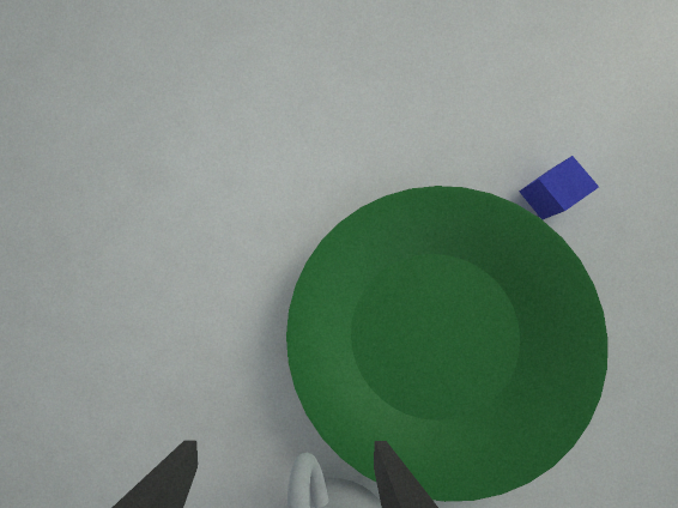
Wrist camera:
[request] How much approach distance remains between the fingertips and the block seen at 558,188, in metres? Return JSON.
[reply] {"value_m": 0.102}
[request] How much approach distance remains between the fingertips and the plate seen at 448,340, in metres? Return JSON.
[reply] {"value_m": 0.104}
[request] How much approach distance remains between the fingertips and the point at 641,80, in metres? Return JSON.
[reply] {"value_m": 0.137}
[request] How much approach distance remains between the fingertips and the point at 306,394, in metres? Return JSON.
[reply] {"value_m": 0.090}
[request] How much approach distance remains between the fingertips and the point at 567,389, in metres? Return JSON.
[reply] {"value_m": 0.082}
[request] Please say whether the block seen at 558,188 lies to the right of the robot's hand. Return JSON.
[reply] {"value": true}
